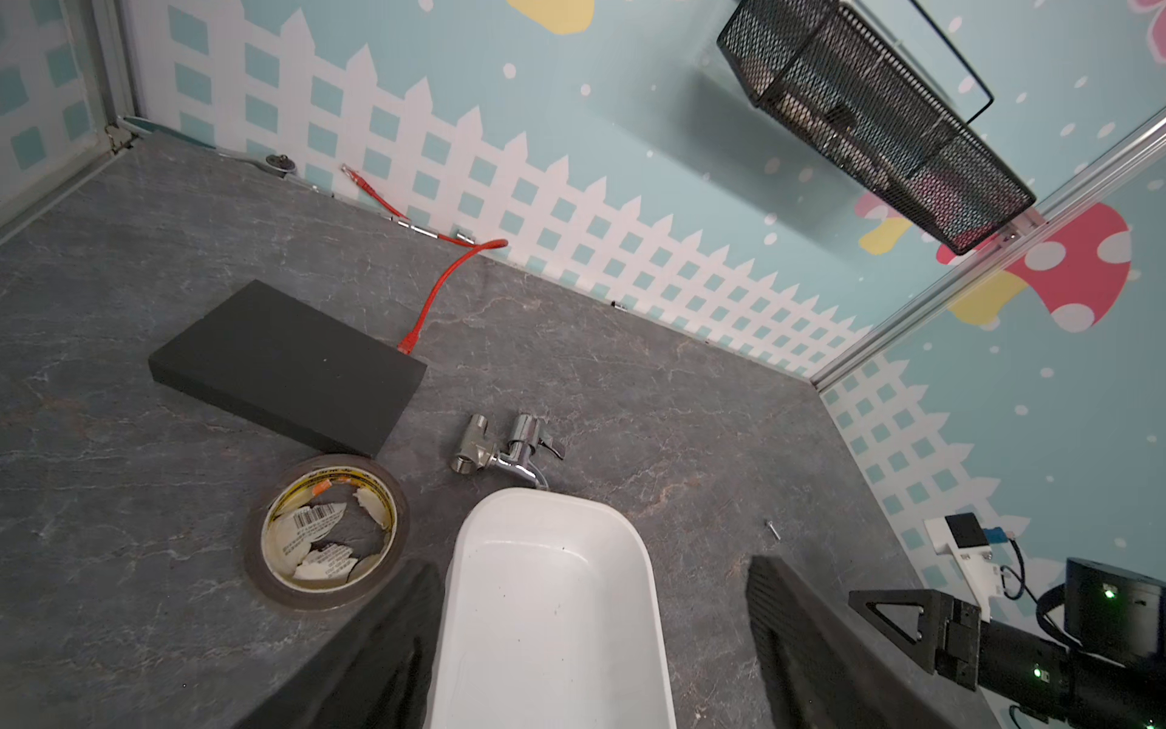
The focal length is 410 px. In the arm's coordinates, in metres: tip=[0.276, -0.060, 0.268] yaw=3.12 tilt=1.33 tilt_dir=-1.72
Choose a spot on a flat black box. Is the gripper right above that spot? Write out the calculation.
Flat black box: at (283, 359)
Going straight down, the gripper lands: below the image
Gap right in the image ≈ -0.156 m
Gap up in the image ≈ 0.200 m
Image right, in the arm's axes = (cos(yaw), sin(yaw)) = (cos(3.12), sin(3.12)) = (-1.000, 0.022)
Image up, in the arm's axes = (-sin(yaw), cos(yaw)) = (-0.022, -1.000)
Move = gap right · image right + gap up · image up = -0.156 · (-1.000, 0.022) + 0.200 · (-0.022, -1.000) = (0.152, -0.203) m
Target = tip + move = (0.276, -0.060) + (0.152, -0.203) = (0.428, -0.263) m
Distance to move = √(0.152² + (-0.203)²) = 0.254 m
Lined up (within 0.02 m)? 0.254 ≥ 0.02, so no
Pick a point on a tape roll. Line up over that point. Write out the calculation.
Tape roll: at (317, 593)
Going straight down, the gripper lands: below the image
Gap right in the image ≈ -0.067 m
Gap up in the image ≈ 0.057 m
Image right, in the arm's axes = (cos(yaw), sin(yaw)) = (cos(3.12), sin(3.12)) = (-1.000, 0.022)
Image up, in the arm's axes = (-sin(yaw), cos(yaw)) = (-0.022, -1.000)
Move = gap right · image right + gap up · image up = -0.067 · (-1.000, 0.022) + 0.057 · (-0.022, -1.000) = (0.066, -0.058) m
Target = tip + move = (0.276, -0.060) + (0.066, -0.058) = (0.342, -0.118) m
Distance to move = √(0.066² + (-0.058)²) = 0.088 m
Lined up before the move (within 0.02 m)? 0.088 ≥ 0.02, so no
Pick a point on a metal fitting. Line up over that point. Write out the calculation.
Metal fitting: at (524, 433)
Going straight down, the gripper lands: below the image
Gap right in the image ≈ 0.051 m
Gap up in the image ≈ 0.210 m
Image right, in the arm's axes = (cos(yaw), sin(yaw)) = (cos(3.12), sin(3.12)) = (-1.000, 0.022)
Image up, in the arm's axes = (-sin(yaw), cos(yaw)) = (-0.022, -1.000)
Move = gap right · image right + gap up · image up = 0.051 · (-1.000, 0.022) + 0.210 · (-0.022, -1.000) = (-0.056, -0.209) m
Target = tip + move = (0.276, -0.060) + (-0.056, -0.209) = (0.220, -0.269) m
Distance to move = √((-0.056)² + (-0.209)²) = 0.216 m
Lined up before the move (within 0.02 m)? 0.216 ≥ 0.02, so no
